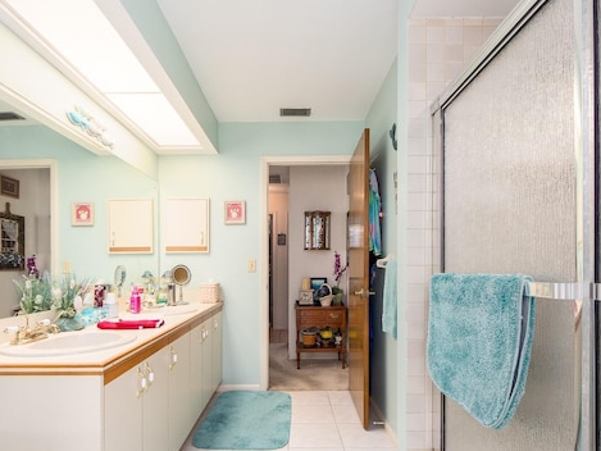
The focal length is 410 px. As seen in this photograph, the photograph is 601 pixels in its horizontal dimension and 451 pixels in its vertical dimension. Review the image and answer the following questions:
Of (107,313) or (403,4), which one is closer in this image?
(403,4)

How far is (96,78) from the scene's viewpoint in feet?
7.11

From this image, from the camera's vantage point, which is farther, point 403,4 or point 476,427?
point 403,4

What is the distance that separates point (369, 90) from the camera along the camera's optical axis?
3.00 meters

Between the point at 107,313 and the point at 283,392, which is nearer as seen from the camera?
the point at 107,313

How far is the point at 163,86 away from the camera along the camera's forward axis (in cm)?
215

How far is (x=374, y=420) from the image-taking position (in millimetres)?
2976

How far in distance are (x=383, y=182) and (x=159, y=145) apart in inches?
75.3

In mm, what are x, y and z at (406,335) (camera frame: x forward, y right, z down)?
(1665, 425, 441)

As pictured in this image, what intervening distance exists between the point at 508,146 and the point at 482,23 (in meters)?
0.81

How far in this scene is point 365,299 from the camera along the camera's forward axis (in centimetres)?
281

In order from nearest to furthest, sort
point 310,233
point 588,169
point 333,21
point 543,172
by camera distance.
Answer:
1. point 588,169
2. point 543,172
3. point 333,21
4. point 310,233

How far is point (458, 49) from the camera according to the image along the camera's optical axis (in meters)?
1.69

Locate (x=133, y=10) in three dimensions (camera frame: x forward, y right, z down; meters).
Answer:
(1.56, -0.66, -0.84)

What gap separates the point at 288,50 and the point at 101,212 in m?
1.57

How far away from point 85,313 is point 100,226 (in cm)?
62

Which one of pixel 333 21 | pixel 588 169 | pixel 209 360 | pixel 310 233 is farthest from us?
pixel 310 233

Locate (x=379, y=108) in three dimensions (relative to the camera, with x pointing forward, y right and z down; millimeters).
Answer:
(2995, 573, -857)

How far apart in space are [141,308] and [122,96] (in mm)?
1474

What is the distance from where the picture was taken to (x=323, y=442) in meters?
2.59

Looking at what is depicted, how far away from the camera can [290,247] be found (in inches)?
187

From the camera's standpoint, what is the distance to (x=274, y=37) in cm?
223

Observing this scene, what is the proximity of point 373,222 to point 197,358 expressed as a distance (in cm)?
157
